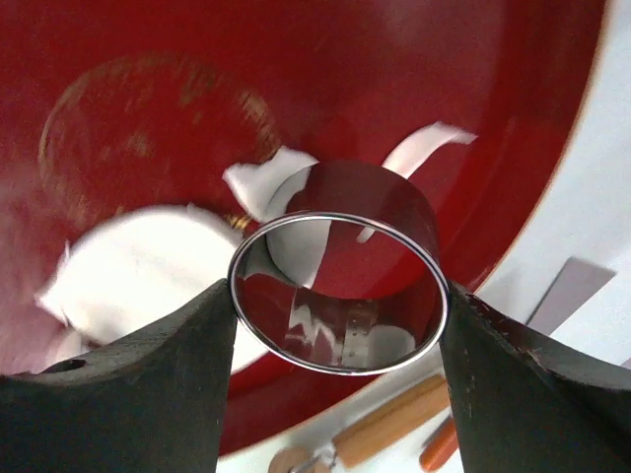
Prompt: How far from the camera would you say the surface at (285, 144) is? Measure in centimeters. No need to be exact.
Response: 15 cm

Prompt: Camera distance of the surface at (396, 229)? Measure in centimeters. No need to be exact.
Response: 11 cm

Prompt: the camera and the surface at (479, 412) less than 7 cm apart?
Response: nope

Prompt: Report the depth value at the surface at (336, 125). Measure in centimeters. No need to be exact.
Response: 15 cm

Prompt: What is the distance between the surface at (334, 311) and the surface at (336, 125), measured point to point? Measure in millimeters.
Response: 69 mm

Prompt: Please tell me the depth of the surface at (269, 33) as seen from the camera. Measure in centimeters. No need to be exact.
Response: 12 cm

